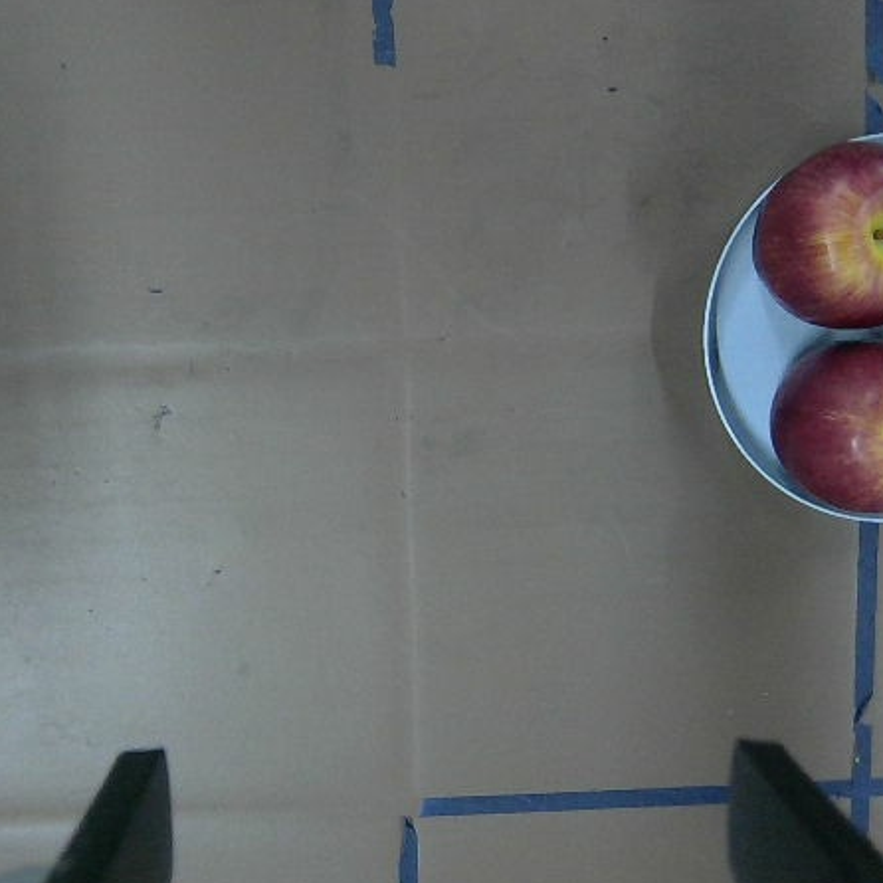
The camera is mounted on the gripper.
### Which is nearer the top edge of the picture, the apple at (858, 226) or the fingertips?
The apple at (858, 226).

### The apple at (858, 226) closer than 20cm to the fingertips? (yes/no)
No.

